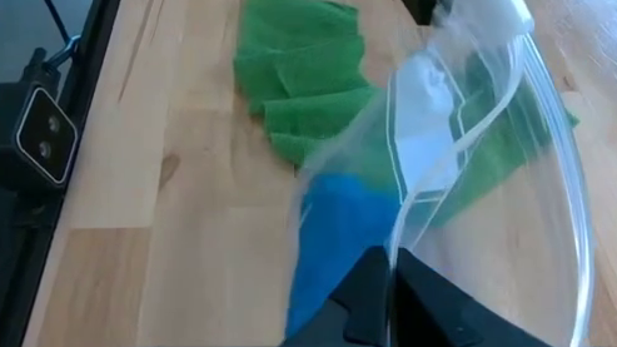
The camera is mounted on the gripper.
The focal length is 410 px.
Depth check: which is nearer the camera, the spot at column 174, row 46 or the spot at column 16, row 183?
The spot at column 16, row 183.
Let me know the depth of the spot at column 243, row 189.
Approximately 268 mm.
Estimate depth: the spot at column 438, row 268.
Approximately 245 mm.
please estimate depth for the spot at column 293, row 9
Approximately 361 mm.
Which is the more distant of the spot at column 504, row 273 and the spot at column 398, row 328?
The spot at column 504, row 273.
